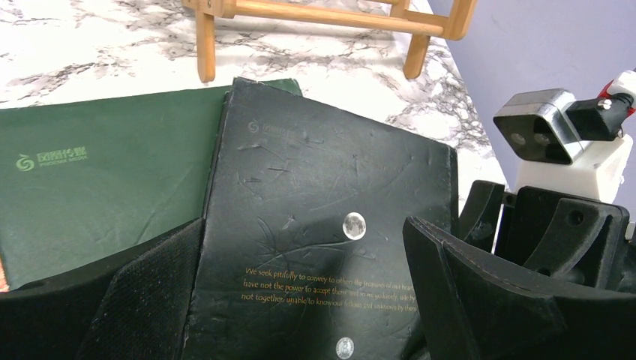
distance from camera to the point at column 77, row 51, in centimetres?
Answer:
31.4cm
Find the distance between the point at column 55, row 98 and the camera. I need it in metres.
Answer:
0.295m
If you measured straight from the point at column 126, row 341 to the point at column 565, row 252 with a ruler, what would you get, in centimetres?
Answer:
18.6cm
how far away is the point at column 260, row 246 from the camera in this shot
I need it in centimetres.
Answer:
15.1cm
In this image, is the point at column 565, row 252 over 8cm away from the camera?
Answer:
yes
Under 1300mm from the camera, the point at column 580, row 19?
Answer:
yes
